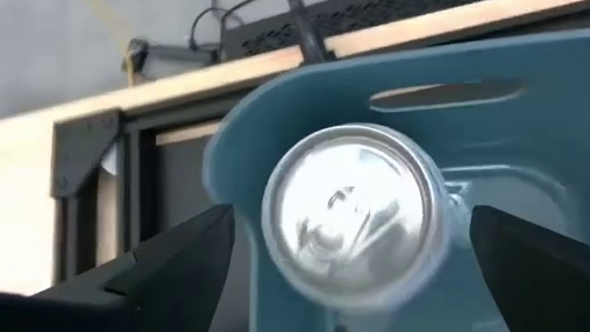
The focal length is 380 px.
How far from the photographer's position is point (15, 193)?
336mm

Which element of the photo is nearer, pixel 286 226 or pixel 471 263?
pixel 286 226

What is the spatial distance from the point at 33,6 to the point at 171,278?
199.3cm

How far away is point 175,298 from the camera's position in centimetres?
7.5

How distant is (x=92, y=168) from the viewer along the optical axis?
0.289 meters

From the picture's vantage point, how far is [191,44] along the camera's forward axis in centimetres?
129.4

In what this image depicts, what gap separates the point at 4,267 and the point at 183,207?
0.172 m

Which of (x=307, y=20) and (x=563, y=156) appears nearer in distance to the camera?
(x=563, y=156)

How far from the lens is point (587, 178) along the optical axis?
0.582 feet

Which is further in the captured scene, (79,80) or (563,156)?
(79,80)

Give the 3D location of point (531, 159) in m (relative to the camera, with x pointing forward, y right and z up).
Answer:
(0.197, 0.129, 0.004)

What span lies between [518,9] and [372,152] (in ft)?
0.577

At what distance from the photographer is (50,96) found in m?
1.474

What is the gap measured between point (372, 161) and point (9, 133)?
1.206 ft

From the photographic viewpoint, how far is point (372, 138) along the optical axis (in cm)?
12.9

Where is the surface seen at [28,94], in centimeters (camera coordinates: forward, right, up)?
(151.0, -103.5, 27.7)

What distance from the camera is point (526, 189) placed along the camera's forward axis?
0.206 meters
